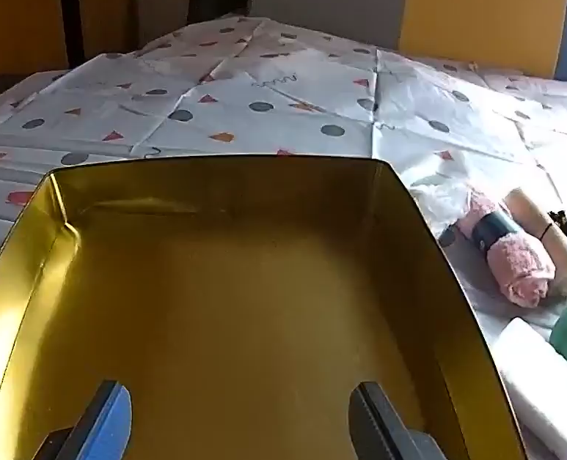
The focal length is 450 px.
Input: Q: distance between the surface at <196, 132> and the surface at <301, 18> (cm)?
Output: It comes to 66.8 centimetres.
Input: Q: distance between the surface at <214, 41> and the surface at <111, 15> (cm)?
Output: It comes to 64.5 centimetres.
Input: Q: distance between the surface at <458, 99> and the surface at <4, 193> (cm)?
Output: It comes to 62.1 centimetres.
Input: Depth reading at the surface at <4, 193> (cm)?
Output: 37.9 centimetres, roughly.
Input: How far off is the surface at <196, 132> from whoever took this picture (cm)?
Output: Close to 48.1 centimetres.
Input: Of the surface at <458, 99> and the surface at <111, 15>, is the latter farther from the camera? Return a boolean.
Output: True
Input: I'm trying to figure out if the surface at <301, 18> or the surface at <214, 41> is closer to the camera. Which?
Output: Pretty sure it's the surface at <214, 41>.
